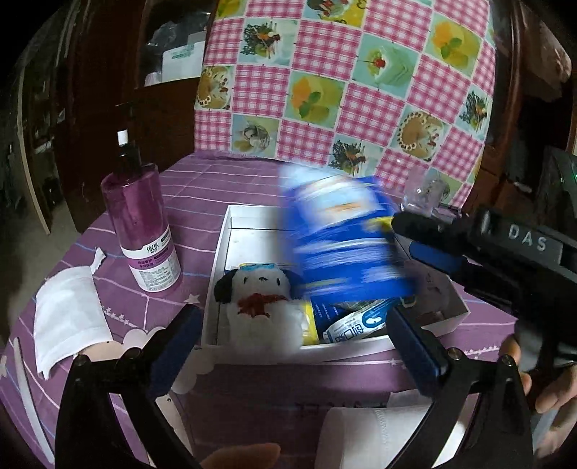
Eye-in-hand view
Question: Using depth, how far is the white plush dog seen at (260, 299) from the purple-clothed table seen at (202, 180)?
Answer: about 14.8 inches

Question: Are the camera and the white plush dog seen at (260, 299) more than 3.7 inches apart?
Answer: yes

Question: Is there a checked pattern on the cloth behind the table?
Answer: Yes, it has a pink and white checked pattern.

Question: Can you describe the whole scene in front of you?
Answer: A white open box holding a plush toy and some packaged items sits on a table covered with a purple patterned cloth, with a purple bottle to its left. A blurred blue object is above the box, and black gripper jaws and a black tool marked 'Makita' are in the foreground. Behind the table is a pink checked backdrop with fruit and plant pictures.

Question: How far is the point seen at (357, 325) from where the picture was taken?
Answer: about 7.3 inches

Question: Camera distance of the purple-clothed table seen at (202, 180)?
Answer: about 16.9 inches

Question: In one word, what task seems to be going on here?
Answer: Sorting

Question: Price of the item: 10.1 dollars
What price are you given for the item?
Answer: The price given is 10.1 dollars.

